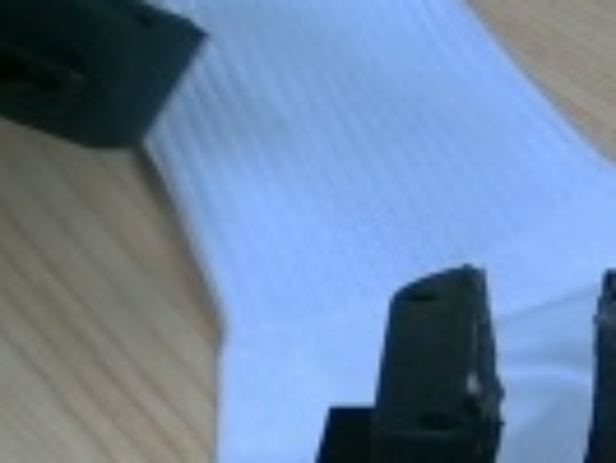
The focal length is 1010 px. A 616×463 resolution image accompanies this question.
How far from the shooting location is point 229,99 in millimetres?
198

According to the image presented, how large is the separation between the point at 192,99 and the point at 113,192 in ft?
0.075

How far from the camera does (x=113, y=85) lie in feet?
0.521

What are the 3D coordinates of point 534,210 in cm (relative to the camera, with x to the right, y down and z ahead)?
(4.0, -0.4, 17.2)

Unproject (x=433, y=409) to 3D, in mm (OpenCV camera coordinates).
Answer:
(10, 14, 78)

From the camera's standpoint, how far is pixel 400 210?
178 millimetres

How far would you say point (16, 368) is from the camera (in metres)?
0.177

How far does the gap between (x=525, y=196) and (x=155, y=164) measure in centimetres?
6.8

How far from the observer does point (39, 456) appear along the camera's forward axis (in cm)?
16.5

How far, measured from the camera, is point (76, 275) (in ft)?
0.613

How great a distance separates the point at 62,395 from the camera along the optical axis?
17.1cm

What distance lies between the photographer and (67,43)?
153mm

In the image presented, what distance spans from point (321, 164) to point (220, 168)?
0.018 meters

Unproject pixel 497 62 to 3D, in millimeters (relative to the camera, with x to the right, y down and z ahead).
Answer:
(38, -33, 198)

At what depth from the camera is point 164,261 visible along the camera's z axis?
0.185m

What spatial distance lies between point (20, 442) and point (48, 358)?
0.051ft
